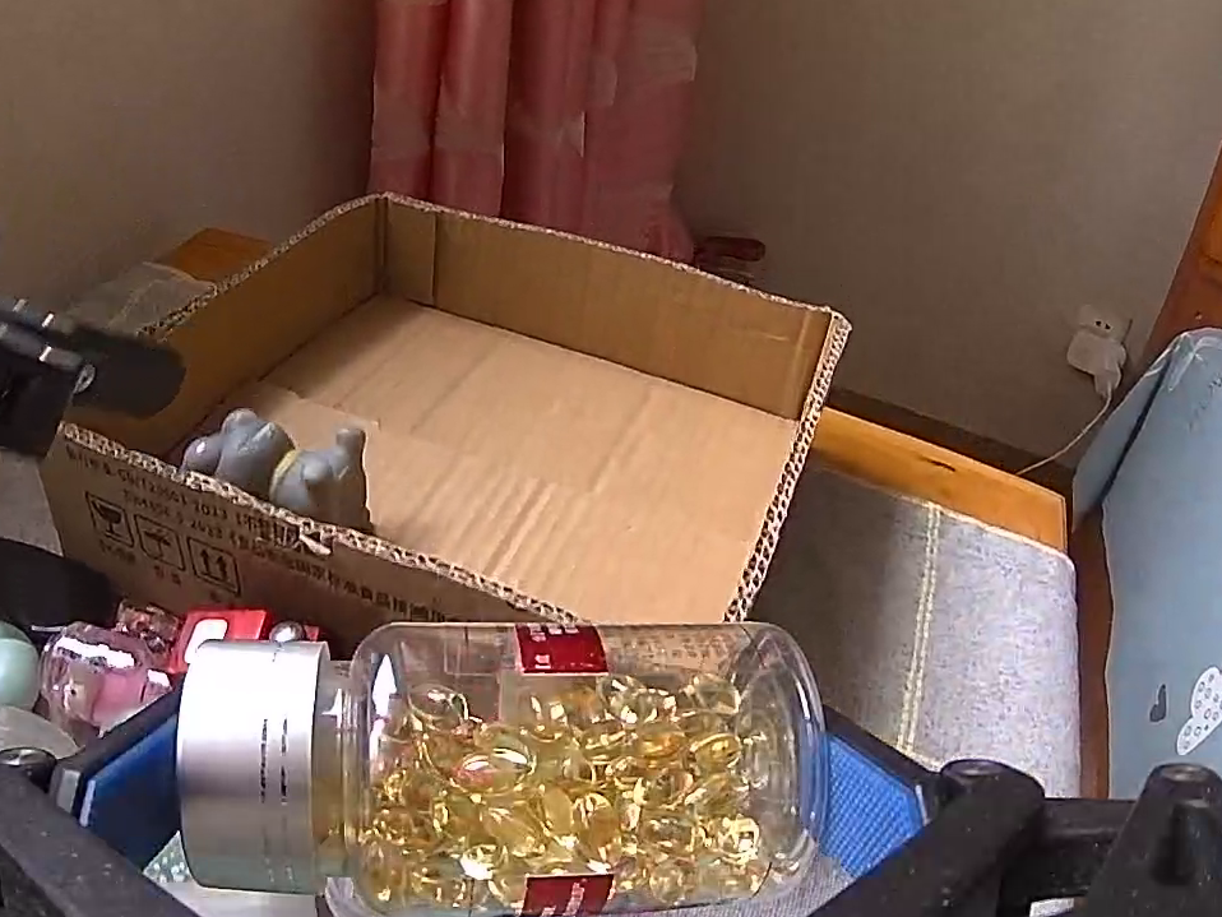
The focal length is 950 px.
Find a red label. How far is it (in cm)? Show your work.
Pixel: (545, 645)
Opposite edges: (518, 649), (602, 649)
Size in the image = 602 - 518 = 84 px
True size: about 1.1 cm
Depth = focal length * true size / size in the image = 950 * 1.1 / 84 = 12.4 cm
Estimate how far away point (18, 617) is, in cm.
31.8
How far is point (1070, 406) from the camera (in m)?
1.270
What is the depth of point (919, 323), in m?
1.313
